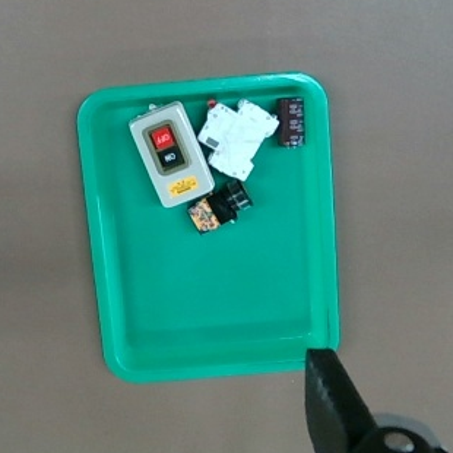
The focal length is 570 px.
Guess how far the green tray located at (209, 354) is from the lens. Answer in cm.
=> 64.6
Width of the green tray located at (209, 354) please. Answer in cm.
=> 26.6
